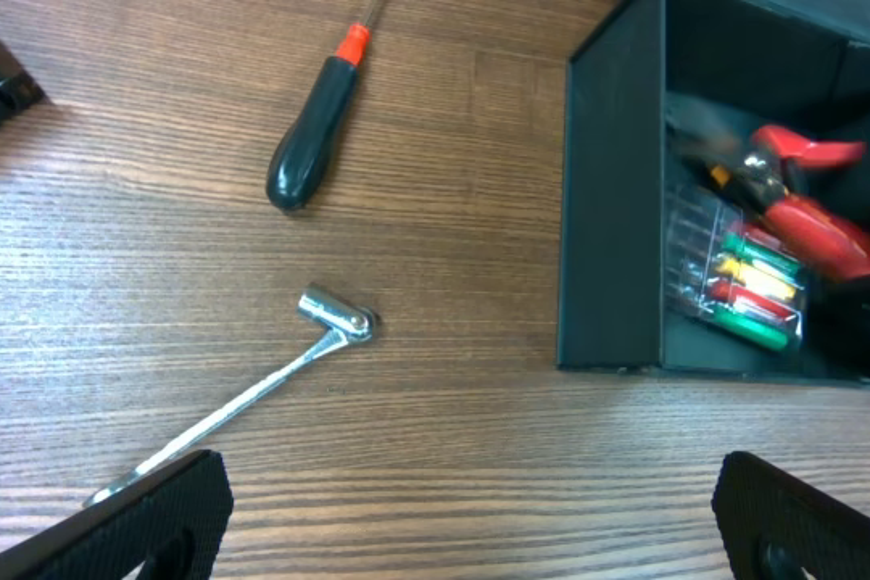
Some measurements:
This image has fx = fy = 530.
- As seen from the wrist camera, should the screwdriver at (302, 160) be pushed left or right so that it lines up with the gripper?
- right
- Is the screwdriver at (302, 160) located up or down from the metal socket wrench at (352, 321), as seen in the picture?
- up
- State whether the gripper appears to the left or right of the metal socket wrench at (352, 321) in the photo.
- right
